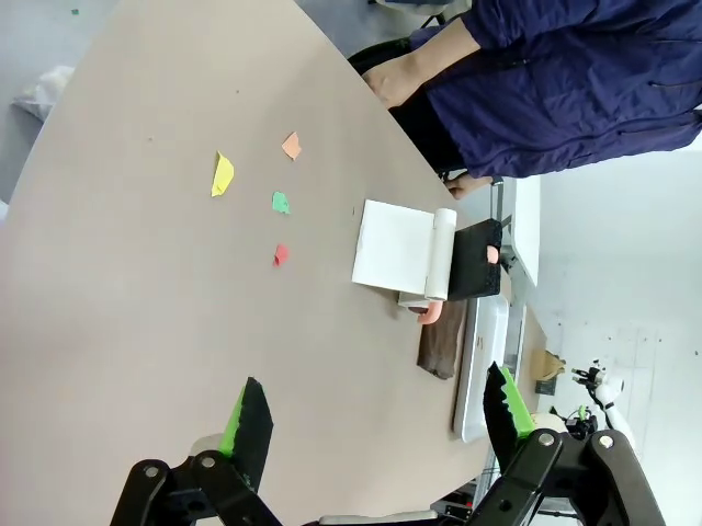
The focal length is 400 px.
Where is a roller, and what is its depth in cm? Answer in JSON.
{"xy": [442, 254], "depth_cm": 44.7}
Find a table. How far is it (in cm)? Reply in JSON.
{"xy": [132, 329], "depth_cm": 23.7}
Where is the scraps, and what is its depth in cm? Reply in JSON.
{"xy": [224, 174], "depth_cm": 29.6}
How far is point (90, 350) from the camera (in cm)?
21.1
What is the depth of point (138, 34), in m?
0.21
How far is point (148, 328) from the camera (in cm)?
24.7
